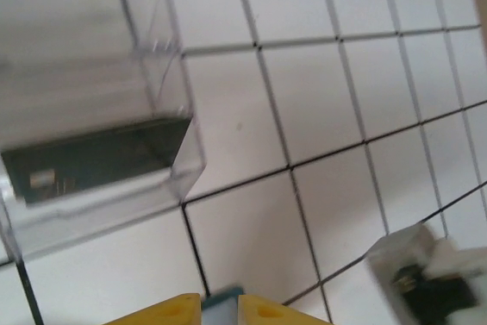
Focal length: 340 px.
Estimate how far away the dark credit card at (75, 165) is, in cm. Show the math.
Real span ≈ 8.6 cm
Endpoints: (9, 179), (181, 143)
Span in pixels = √((181 − 9)² + (179 − 143)²) = 176 px
Depth = focal length × real span ÷ span in pixels = 340 × 8.6 ÷ 176 = 16.6 cm
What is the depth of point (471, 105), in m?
0.436
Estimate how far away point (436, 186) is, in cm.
37.9
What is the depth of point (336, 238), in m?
0.297
